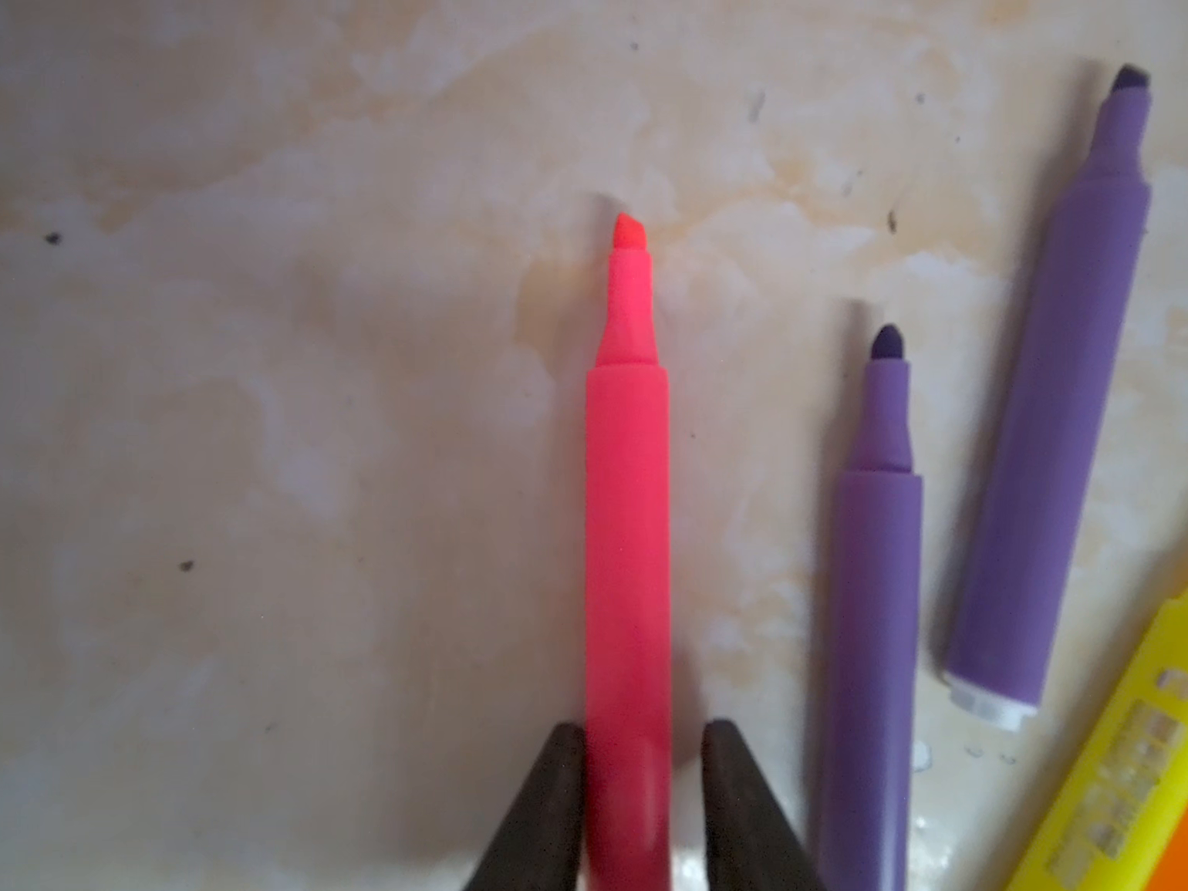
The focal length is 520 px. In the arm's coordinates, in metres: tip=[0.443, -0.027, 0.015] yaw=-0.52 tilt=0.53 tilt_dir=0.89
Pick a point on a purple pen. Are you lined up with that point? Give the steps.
Purple pen: pixel (1000, 647)
Spot straight below the gripper: (641, 752)
Offset right in the picture ≈ 0.066 m
Offset up in the picture ≈ 0.018 m
Picture right, in the arm's axes = (cos(yaw), sin(yaw)) = (cos(-0.52), sin(-0.52)) = (0.868, -0.497)
Picture up, in the arm's axes = (-sin(yaw), cos(yaw)) = (0.497, 0.868)
Move = offset right * picture right + offset up * picture up = 0.066 * (0.868, -0.497) + 0.018 * (0.497, 0.868) = (0.066, -0.017) m
Target = tip + move = (0.443, -0.027) + (0.066, -0.017) = (0.509, -0.044) m
Distance to move = sqrt(0.066^2 + (-0.017)^2) = 0.068 m
Lined up (within 0.02 m)? 0.068 >= 0.02, so no
